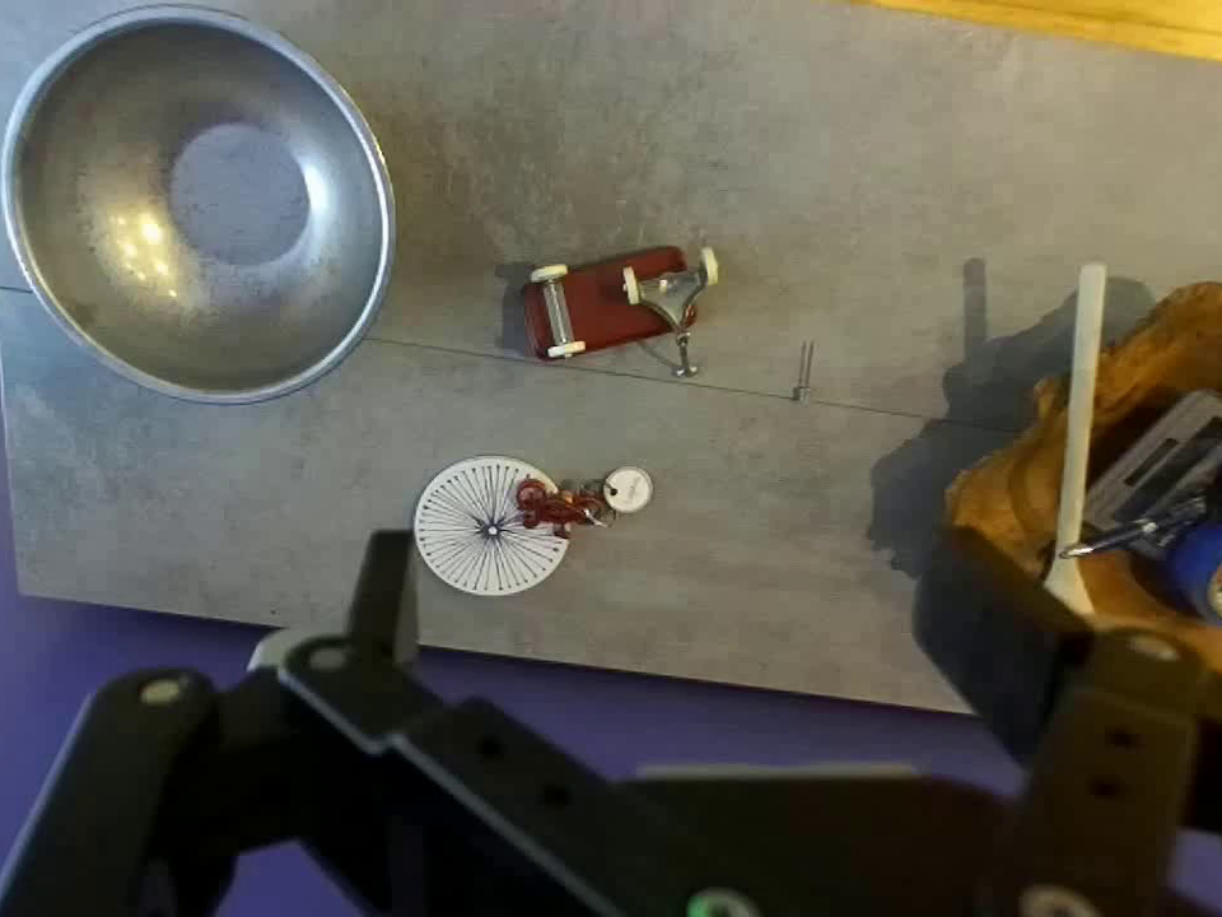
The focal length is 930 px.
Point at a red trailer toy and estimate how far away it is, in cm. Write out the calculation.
Position in the image: (602, 306)
Edges: (525, 312), (695, 312)
Size in the image = 695 - 525 = 170 px
Actual size ≈ 9.8 cm
Distance = focal length × actual size / size in the image = 930 × 9.8 / 170 = 53.6 cm
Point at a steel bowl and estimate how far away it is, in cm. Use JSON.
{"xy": [204, 205], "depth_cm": 54.8}
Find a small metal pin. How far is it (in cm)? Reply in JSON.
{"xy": [805, 373], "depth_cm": 57.7}
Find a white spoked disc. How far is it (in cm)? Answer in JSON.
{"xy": [484, 541], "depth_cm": 62.3}
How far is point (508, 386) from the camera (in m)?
0.587
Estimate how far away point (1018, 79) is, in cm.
50.6
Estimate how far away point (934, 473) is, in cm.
60.0
